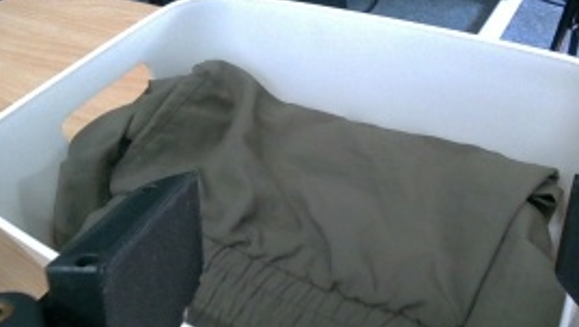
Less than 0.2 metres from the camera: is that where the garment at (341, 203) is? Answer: No.
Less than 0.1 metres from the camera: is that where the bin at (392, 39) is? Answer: No.
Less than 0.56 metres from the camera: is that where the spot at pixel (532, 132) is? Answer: Yes.
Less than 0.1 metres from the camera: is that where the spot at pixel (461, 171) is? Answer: No.
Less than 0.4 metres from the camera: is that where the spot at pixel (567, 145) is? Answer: Yes.
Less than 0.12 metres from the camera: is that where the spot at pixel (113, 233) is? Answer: Yes.
